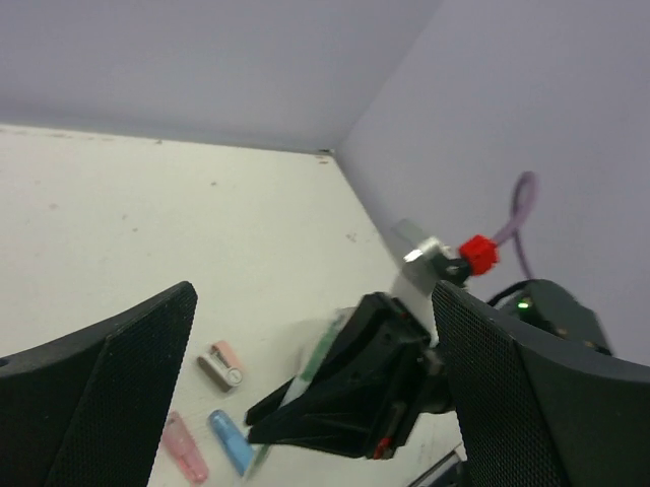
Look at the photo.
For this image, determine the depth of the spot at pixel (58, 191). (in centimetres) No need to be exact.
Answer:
approx. 56 cm
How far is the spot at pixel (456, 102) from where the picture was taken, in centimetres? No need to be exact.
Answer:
approx. 82 cm
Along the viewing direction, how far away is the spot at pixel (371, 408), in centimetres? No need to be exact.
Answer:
approx. 26 cm
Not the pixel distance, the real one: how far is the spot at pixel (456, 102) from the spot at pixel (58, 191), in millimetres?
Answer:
approx. 735 mm
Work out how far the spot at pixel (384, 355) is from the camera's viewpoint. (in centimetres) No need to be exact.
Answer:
approx. 24 cm
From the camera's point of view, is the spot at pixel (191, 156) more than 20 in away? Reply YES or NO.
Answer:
YES
